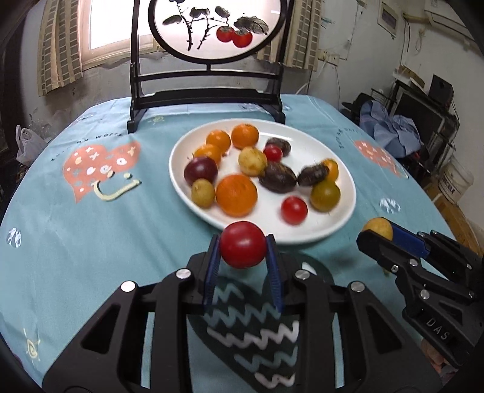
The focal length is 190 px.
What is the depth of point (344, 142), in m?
0.374
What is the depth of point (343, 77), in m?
0.989
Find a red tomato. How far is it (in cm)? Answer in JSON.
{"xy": [242, 240], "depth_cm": 10.4}
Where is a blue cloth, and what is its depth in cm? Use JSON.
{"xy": [397, 134], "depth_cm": 75.7}
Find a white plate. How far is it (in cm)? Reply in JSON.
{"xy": [308, 150], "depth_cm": 31.3}
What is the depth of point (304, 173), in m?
0.212
